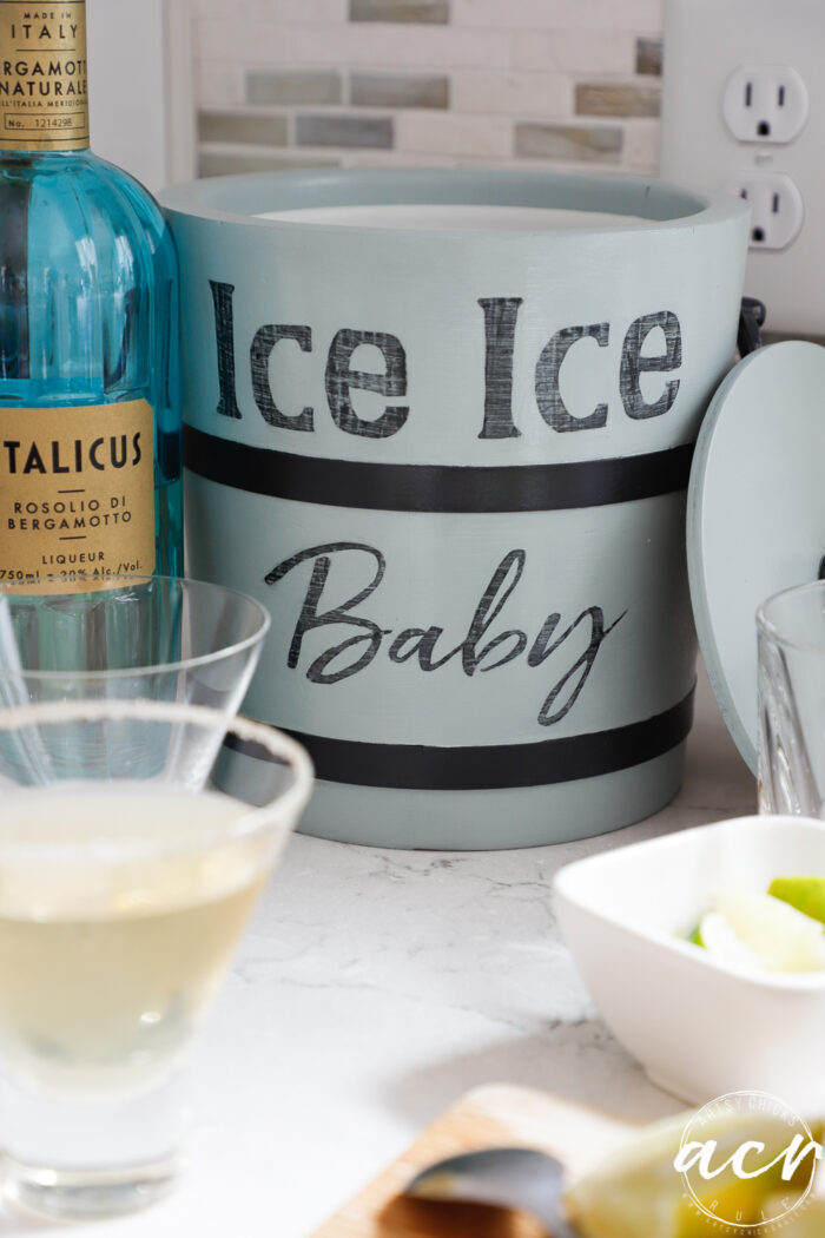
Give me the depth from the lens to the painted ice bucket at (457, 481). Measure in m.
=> 0.807 m
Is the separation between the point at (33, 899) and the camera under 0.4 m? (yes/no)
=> no
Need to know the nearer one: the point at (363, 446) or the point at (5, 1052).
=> the point at (5, 1052)
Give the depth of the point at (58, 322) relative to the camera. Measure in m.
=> 0.817 m
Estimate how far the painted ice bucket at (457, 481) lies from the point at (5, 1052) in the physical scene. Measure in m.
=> 0.252 m
